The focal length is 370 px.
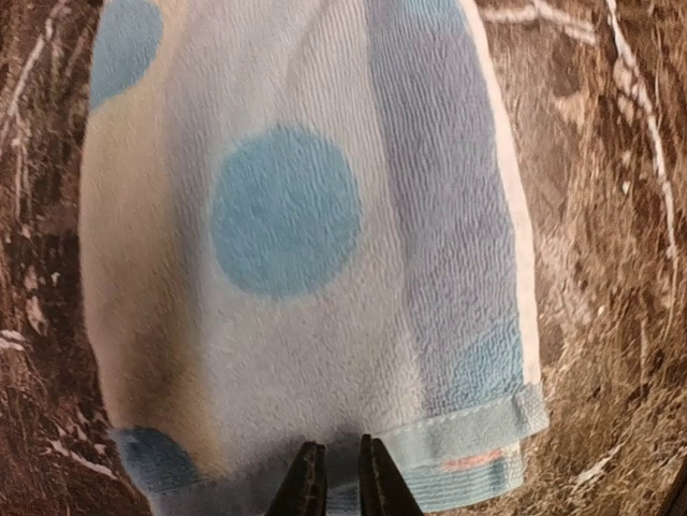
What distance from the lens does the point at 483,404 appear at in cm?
9.4

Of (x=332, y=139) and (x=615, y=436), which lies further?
(x=615, y=436)

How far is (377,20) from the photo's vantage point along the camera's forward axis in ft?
0.298

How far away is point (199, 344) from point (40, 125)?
0.111 metres

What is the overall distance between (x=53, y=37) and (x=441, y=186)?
0.547ft

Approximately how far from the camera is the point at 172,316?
10.7 cm

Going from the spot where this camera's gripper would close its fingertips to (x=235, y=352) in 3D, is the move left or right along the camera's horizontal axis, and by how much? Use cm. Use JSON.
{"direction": "left", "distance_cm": 3.2}

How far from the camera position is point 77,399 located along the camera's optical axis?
0.398 feet

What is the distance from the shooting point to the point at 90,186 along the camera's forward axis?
0.337 feet

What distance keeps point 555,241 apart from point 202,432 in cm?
13.6

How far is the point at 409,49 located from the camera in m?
0.091

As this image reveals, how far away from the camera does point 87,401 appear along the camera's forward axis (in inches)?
4.77

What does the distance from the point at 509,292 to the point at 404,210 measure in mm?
37

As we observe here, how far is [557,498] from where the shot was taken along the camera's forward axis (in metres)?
0.121

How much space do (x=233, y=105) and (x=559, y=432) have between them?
0.165 m

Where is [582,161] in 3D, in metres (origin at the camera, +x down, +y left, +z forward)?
(-0.034, -0.087, 0.106)

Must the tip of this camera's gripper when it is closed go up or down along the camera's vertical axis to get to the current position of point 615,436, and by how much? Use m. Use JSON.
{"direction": "down", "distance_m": 0.025}

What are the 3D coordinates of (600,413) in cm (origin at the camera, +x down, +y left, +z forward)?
(6.4, -11.1, 11.6)

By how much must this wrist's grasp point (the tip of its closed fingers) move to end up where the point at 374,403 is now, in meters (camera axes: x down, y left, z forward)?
(-0.012, -0.009, 0.010)

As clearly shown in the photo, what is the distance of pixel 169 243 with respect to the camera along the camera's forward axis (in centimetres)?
10.3

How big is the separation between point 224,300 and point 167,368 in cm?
3.2

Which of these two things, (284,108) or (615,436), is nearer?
(284,108)

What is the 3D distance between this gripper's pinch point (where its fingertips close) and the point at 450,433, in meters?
0.032

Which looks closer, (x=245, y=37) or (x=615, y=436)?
(x=245, y=37)

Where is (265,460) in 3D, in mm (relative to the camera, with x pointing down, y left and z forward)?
(66, 23, 108)
